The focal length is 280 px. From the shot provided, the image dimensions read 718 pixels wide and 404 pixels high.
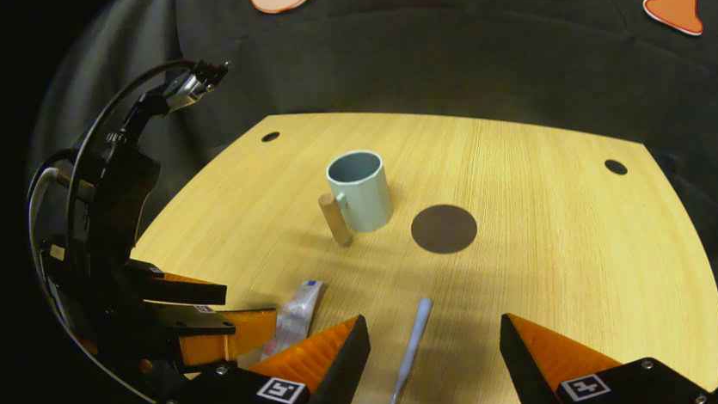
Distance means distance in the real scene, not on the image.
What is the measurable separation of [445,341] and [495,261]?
4.79 inches

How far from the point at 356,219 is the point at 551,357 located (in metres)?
0.29

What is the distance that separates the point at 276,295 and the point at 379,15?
0.60 meters

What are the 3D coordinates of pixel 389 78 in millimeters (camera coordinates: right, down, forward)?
(56, -331, 596)

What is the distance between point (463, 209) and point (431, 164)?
135 millimetres

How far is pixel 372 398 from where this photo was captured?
19.8 cm

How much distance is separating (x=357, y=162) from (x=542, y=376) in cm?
34.3

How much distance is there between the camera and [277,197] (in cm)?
47.8

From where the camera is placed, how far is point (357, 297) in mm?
292

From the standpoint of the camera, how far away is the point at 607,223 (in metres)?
0.27

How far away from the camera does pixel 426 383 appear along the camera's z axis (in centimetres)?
19.8

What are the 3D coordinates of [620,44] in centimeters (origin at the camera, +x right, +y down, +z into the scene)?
(44.2, -34.5, 24.7)

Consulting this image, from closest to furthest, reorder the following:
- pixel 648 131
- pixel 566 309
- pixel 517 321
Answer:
1. pixel 517 321
2. pixel 566 309
3. pixel 648 131

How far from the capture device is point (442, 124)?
0.58m

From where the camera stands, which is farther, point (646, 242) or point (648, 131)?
point (648, 131)

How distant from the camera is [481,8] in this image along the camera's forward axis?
0.36m

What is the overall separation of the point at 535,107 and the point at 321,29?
1.788 ft

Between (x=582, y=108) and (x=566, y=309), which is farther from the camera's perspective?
(x=582, y=108)

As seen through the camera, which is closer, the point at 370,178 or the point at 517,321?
the point at 517,321

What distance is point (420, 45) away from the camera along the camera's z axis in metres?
0.49

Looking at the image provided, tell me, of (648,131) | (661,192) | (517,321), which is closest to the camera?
(517,321)

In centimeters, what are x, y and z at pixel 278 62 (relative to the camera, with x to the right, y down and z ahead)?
(-26.2, -44.8, 69.0)

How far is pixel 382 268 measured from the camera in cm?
31.7
